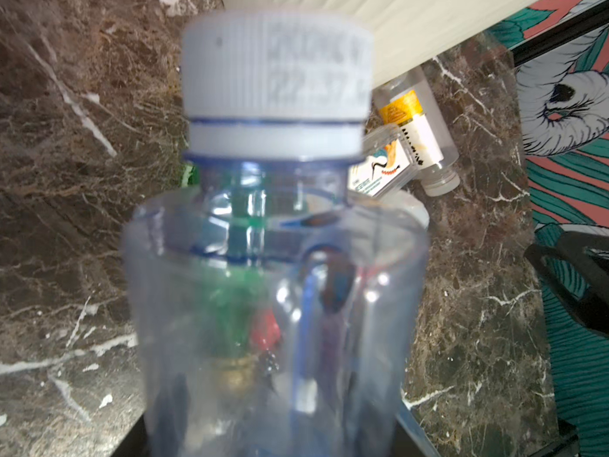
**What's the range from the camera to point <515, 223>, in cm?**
~59.4 centimeters

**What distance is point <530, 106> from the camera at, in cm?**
~73.3 centimeters

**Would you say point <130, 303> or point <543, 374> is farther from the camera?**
point <543, 374>

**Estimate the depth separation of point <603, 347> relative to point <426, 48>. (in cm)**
~37.6 centimeters

